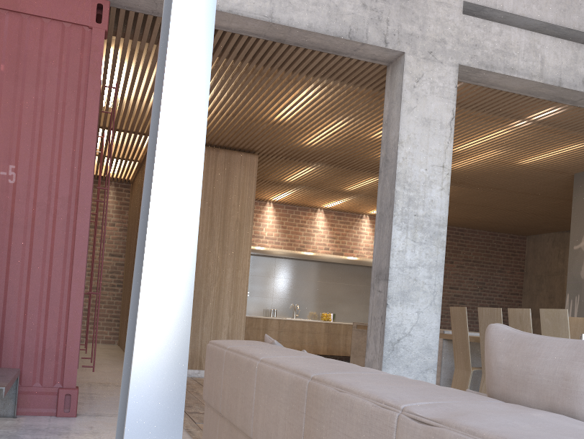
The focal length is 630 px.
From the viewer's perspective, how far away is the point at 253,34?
547 cm

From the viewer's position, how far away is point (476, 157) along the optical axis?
28.6ft

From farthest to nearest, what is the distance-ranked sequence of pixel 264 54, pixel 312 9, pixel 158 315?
pixel 264 54 → pixel 312 9 → pixel 158 315

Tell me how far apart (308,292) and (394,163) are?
25.4 feet

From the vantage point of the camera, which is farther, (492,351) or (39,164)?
(39,164)

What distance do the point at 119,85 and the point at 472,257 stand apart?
10211 millimetres

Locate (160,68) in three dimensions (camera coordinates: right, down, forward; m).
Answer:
(-0.21, -0.24, 1.03)

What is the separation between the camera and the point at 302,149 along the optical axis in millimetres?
8971

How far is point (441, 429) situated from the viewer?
1.30 m

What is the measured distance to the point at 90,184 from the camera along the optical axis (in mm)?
4713

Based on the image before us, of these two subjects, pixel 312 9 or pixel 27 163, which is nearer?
pixel 27 163

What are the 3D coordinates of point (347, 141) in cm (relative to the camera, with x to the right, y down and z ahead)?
(72, -100, 842)

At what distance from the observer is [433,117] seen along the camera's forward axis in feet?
18.4

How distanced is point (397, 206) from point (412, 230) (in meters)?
0.24

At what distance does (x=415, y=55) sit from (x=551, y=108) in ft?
6.36

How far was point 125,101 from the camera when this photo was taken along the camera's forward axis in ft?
24.9

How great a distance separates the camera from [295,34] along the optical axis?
5.41 metres

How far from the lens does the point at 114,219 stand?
12291 mm

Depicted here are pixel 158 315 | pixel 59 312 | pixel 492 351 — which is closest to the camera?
pixel 158 315

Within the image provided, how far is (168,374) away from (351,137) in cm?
748

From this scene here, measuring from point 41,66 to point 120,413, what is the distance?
4330mm

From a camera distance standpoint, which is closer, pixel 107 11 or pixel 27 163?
pixel 27 163

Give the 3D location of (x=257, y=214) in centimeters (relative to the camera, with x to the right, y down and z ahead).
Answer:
(-72, -10, 1325)
